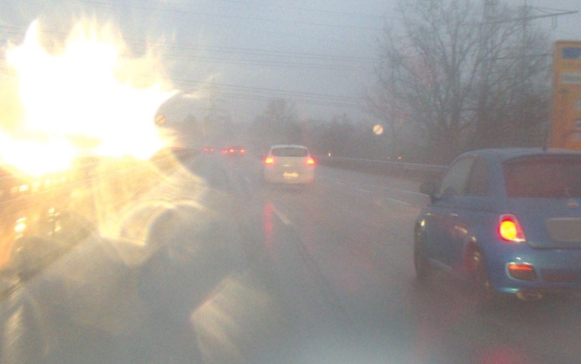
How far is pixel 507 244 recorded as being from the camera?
6.95 metres

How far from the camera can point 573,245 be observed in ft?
22.5

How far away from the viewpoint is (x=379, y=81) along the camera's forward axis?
178ft

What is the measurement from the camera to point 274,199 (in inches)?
1075

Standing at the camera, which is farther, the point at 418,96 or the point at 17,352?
the point at 418,96

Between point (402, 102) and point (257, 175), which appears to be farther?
point (402, 102)

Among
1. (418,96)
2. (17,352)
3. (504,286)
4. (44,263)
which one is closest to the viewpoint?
(17,352)

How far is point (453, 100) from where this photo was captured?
2730cm

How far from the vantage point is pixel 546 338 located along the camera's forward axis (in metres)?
6.81

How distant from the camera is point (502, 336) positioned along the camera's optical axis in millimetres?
6849

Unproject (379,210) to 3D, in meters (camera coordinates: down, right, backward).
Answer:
(1.66, 5.53, -54.59)

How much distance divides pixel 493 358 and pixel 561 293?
0.70m

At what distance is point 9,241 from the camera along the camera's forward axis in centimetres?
1290

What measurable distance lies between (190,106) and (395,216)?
14321 millimetres

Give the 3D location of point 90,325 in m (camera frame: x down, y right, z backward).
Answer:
(1.13, -1.66, -7.17)

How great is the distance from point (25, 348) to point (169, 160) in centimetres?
4718

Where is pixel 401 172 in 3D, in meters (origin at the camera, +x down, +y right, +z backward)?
(-0.57, 6.92, -54.53)

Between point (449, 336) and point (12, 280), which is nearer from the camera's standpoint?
point (449, 336)

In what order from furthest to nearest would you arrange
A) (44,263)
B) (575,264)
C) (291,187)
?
1. (291,187)
2. (44,263)
3. (575,264)

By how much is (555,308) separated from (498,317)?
50 centimetres

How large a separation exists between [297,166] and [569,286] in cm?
2063

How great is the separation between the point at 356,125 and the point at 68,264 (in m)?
44.5

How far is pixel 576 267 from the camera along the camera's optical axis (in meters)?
6.78
